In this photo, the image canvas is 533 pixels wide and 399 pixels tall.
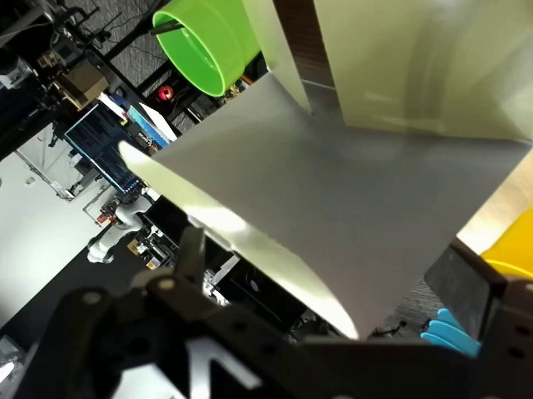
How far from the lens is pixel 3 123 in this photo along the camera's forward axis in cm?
455.7

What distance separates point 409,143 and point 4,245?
6.789 m

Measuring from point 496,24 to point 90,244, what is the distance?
10.143 ft

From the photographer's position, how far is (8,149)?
464.9 cm

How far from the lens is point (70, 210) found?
6018 mm

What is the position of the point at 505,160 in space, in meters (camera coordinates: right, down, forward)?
(0.096, -0.016, 0.170)

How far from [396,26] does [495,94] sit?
4.6 cm

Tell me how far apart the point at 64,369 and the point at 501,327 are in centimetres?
9.4

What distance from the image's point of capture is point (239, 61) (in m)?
0.348

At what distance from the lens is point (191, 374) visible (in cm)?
9.7

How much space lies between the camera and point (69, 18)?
2.017 metres

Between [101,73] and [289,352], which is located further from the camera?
[101,73]

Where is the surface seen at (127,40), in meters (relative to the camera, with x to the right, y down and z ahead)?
(-0.834, -0.958, 2.405)

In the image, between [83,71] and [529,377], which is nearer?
[529,377]

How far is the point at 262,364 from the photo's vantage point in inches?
3.10

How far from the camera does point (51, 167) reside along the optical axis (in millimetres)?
6015

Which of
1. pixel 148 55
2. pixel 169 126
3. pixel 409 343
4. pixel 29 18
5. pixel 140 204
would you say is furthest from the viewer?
pixel 29 18

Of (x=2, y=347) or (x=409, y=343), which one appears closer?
(x=409, y=343)

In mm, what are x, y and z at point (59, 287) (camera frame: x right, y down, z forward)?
(-2987, 1276, 5729)

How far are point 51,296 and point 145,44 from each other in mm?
4212

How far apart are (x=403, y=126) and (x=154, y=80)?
2.934 metres

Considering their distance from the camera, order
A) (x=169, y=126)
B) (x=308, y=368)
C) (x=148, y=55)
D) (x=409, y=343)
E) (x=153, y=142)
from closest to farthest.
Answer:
(x=308, y=368)
(x=409, y=343)
(x=169, y=126)
(x=153, y=142)
(x=148, y=55)

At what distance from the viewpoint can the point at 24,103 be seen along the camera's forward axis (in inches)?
180.31
